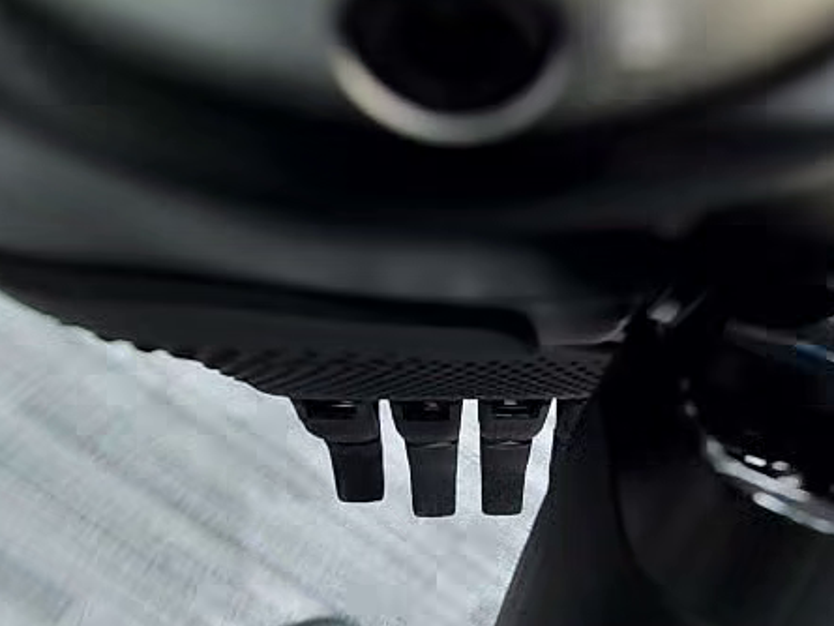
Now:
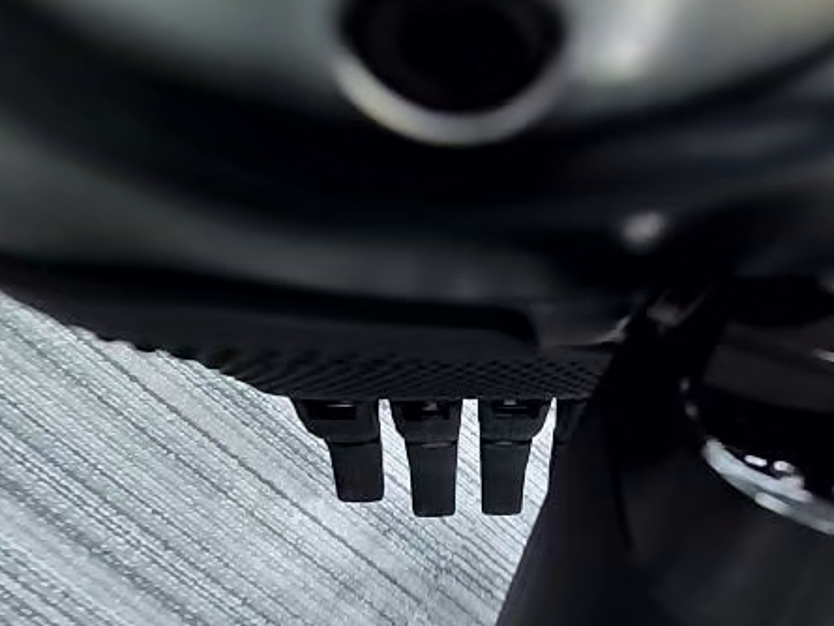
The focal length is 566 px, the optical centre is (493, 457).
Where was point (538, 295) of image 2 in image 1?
on the gripper
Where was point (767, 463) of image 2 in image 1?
on the gripper
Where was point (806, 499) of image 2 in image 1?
on the gripper
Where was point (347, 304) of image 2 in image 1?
on the gripper
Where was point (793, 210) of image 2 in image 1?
on the gripper
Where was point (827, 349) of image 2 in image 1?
on the gripper
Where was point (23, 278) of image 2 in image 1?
on the gripper
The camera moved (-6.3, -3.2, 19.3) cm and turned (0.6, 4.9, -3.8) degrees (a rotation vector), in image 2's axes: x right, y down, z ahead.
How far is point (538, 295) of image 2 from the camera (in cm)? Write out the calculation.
Match in image 1: it moves with the camera, so can't triangulate
Estimated depth: about 6.4 cm
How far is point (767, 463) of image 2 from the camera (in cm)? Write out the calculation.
Match in image 1: it moves with the camera, so can't triangulate
Estimated depth: about 6.7 cm
